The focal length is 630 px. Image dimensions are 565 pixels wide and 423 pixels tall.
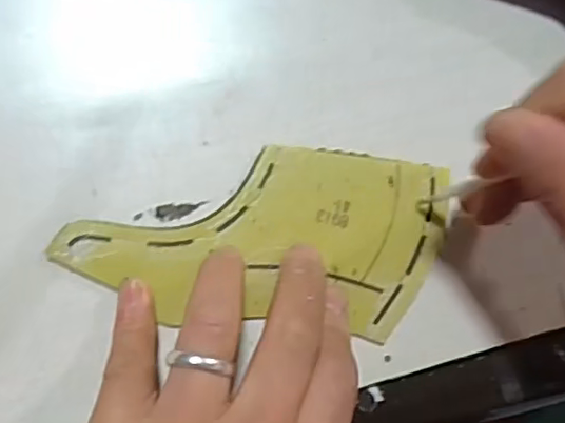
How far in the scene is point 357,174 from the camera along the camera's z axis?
0.26m

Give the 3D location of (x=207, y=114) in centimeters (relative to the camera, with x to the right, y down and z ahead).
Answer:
(-3.0, -3.9, 25.1)

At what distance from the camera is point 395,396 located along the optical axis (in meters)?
0.26

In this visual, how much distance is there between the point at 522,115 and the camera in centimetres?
17.9

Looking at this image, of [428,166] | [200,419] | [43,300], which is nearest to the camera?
[200,419]

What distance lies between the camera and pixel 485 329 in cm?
26.1

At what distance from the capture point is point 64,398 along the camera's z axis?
23.2 centimetres

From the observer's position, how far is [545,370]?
0.27 metres

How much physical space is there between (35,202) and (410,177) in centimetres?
14.7

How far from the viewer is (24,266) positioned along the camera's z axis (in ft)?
0.77

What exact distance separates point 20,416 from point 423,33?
22.0cm

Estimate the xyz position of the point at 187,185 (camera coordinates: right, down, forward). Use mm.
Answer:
(-38, -10, 248)

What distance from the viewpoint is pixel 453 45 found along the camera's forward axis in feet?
0.88

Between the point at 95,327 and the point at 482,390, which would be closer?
the point at 95,327

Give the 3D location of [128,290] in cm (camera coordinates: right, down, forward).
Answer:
(-5.7, 2.9, 23.2)

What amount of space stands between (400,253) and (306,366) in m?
0.07

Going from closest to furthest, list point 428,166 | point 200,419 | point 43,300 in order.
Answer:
point 200,419, point 43,300, point 428,166

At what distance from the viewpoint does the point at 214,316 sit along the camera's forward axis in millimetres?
197

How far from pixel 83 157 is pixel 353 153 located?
4.20 inches

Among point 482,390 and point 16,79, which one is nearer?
point 16,79

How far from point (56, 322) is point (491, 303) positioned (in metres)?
0.17

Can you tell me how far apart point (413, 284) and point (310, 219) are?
49mm

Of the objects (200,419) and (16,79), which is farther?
(16,79)
